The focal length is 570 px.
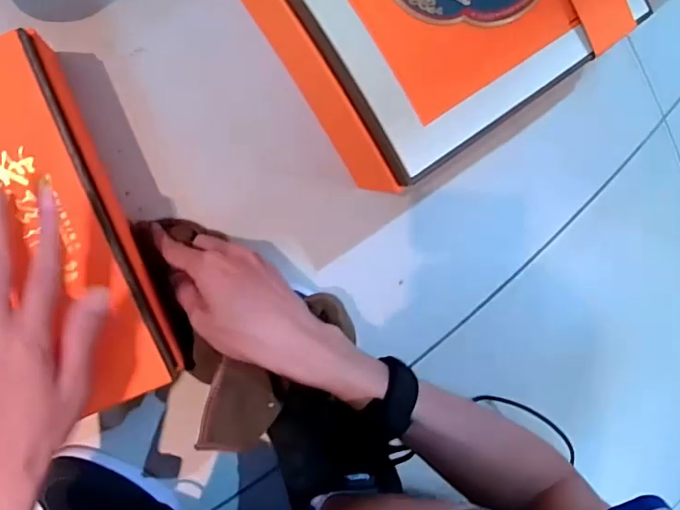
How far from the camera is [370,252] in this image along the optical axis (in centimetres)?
53.8

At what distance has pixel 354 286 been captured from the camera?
0.54m

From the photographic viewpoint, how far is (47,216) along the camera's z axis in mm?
293

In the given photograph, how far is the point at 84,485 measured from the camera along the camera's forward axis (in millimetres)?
442

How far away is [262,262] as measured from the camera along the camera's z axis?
41.8 centimetres

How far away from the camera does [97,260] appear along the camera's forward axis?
1.167ft

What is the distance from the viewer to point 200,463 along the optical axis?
1.720 feet

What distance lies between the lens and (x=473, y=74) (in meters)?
0.42

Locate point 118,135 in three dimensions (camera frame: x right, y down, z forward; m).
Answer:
(-0.186, -0.104, 0.451)

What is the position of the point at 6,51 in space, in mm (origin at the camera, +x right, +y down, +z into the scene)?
(-215, -140, 313)

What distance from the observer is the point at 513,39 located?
431 mm
